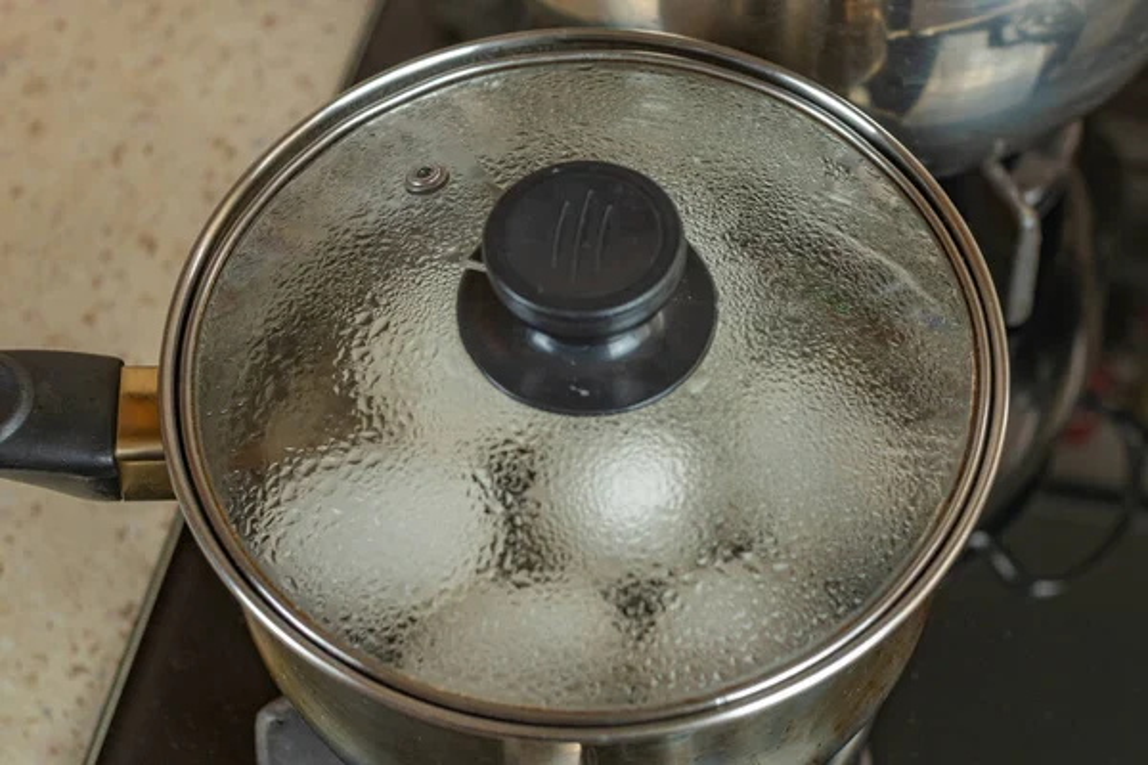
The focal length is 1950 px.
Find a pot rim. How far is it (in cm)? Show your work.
Pixel: (529, 718)
Edges: (161, 379), (1005, 402)
Size in the image = √((1005 - 161)² + (402 - 379)²) = 844 px
Physical size ≈ 16.9 cm
Distance = focal length · physical size / size in the image = 1950 · 16.9 / 844 = 39.0 cm
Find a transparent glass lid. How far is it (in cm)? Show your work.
Pixel: (584, 494)
Edges: (194, 425), (974, 379)
Size in the image = √((974 - 194)² + (425 - 379)²) = 781 px
Physical size ≈ 15.7 cm
Distance = focal length · physical size / size in the image = 1950 · 15.7 / 781 = 39.2 cm
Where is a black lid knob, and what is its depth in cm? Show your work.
Pixel: (584, 249)
Edges: (483, 251), (685, 245)
Size in the image = √((685 - 483)² + (251 - 245)²) = 202 px
Physical size ≈ 3.9 cm
Distance = focal length · physical size / size in the image = 1950 · 3.9 / 202 = 37.6 cm
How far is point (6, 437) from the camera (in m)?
0.396
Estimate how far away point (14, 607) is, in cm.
49.0
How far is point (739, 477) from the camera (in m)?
0.386
